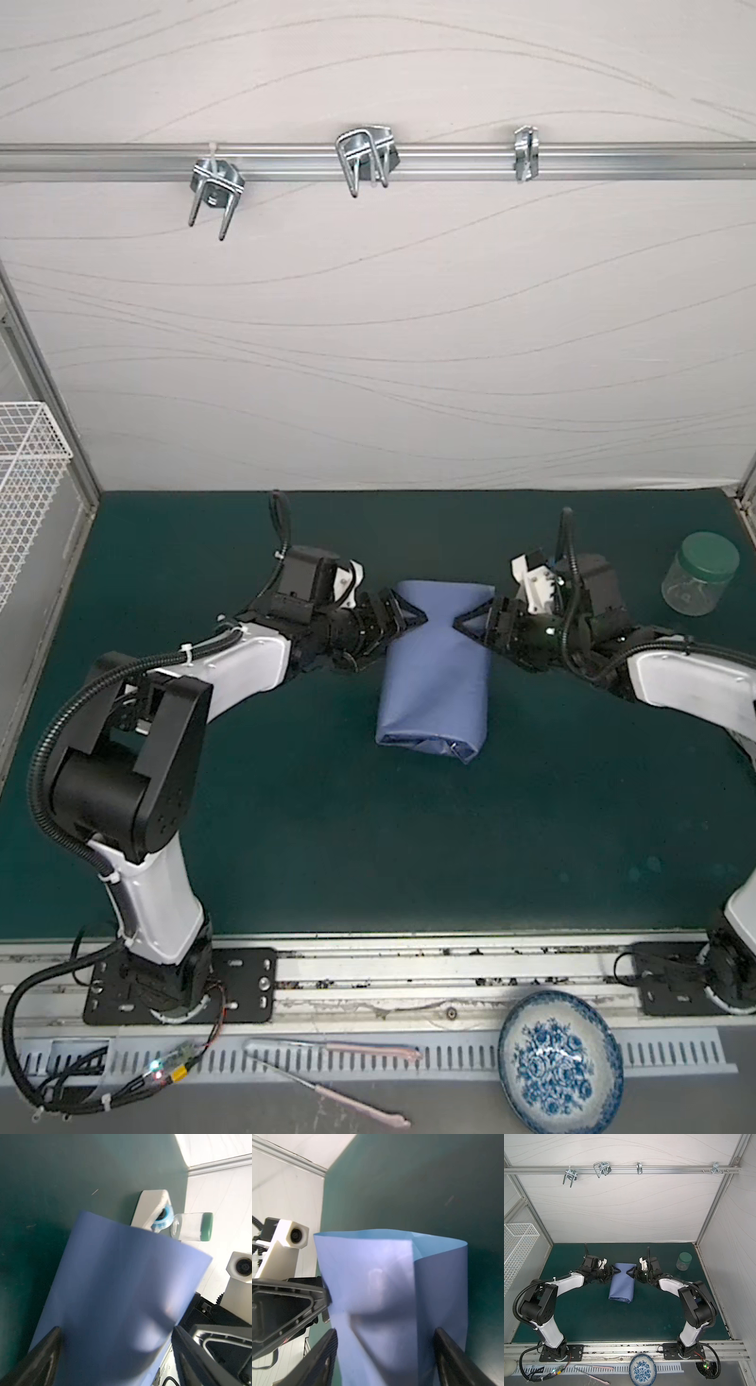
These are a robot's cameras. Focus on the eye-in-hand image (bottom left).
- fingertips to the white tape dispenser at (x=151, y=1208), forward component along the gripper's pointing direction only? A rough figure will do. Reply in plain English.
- Around 209 mm forward.
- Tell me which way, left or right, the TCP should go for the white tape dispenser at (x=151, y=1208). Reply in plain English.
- Right, no doubt.
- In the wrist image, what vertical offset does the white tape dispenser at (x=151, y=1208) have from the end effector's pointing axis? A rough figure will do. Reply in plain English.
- Looks like 44 mm up.
